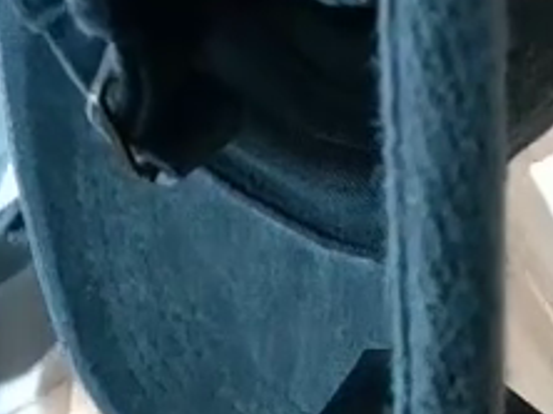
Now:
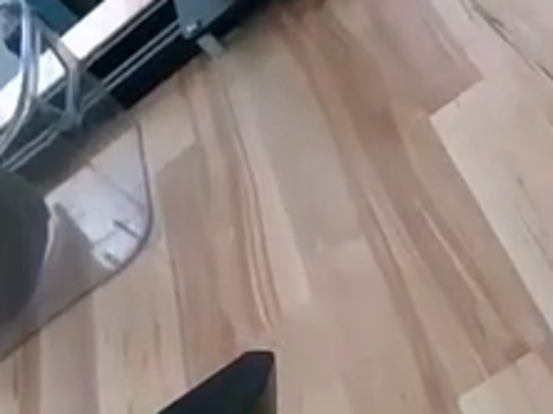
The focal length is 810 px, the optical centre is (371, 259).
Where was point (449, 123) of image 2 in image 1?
[550, 175]
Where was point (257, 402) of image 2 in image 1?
on the gripper
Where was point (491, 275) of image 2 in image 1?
out of view
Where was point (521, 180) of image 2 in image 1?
out of view
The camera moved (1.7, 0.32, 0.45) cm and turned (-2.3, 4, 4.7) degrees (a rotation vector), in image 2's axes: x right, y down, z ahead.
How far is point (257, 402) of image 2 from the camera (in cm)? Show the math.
Match in image 1: it moves with the camera, so can't triangulate
Estimated depth ≈ 9.1 cm
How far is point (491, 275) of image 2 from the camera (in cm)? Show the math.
Match in image 1: out of view, so can't triangulate
Estimated depth ≈ 33.0 cm
